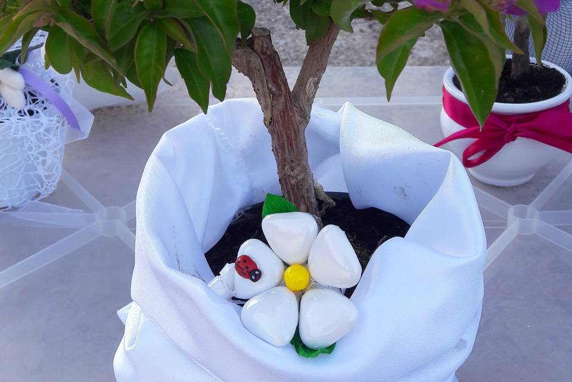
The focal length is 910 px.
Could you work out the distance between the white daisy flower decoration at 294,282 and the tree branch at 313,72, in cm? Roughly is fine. 10 cm
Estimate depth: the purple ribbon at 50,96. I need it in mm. Close to 627 mm.
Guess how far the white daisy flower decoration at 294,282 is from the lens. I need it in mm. Around 412 mm.
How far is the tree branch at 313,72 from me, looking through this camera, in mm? About 429 mm from the camera.
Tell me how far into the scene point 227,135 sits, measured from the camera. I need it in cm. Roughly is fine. The camera is 49 cm from point 227,135.
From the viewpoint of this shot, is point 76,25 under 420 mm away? Yes.
